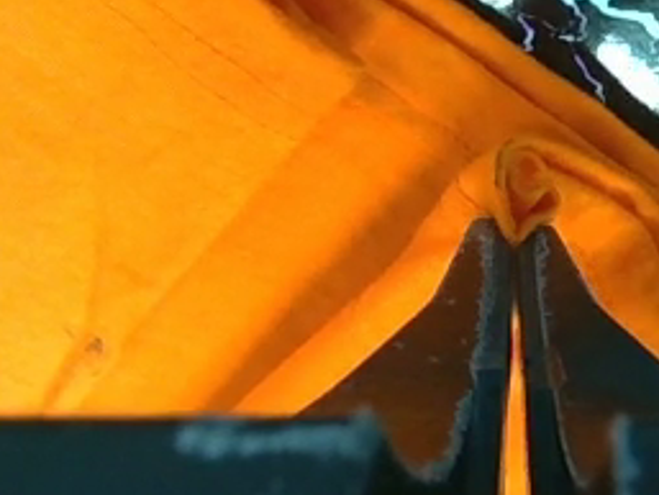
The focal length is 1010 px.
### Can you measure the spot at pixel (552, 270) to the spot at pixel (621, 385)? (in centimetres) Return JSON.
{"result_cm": 3.5}

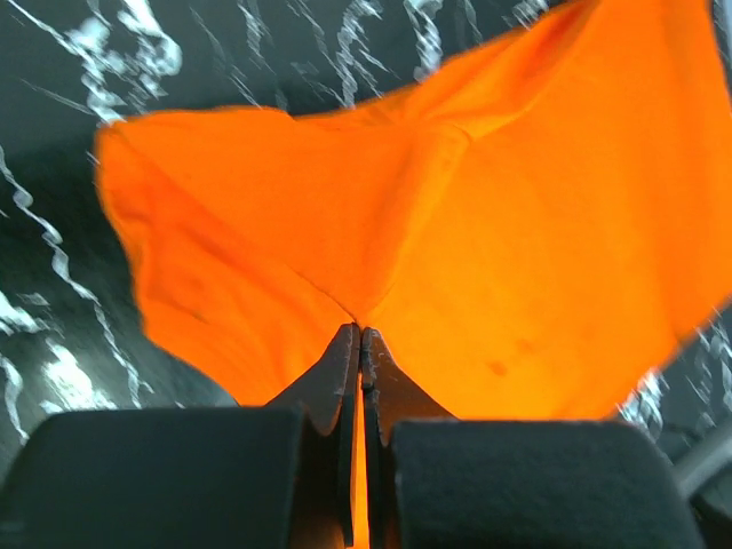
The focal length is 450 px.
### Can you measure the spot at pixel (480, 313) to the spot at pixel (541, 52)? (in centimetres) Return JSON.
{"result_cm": 22.2}

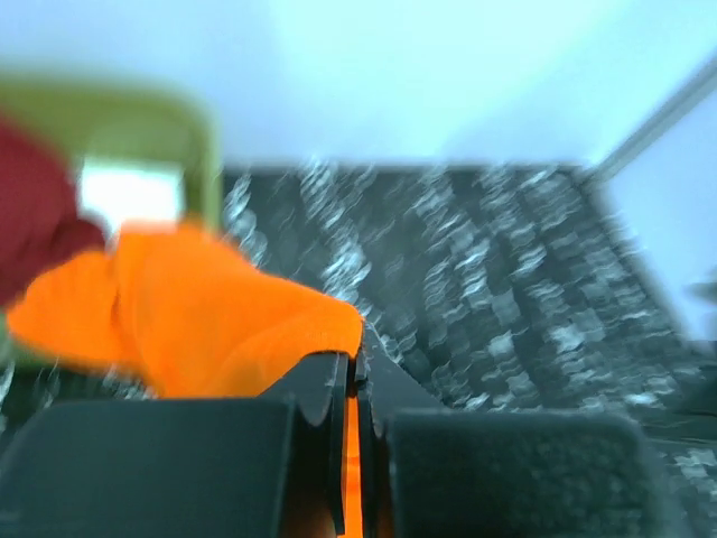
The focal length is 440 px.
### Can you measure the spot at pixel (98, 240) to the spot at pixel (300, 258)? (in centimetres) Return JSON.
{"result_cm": 25.2}

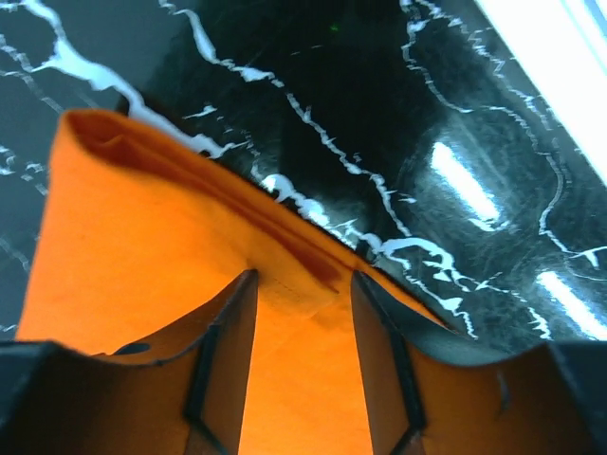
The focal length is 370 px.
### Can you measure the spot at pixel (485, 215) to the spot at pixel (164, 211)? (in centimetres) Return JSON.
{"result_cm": 11.8}

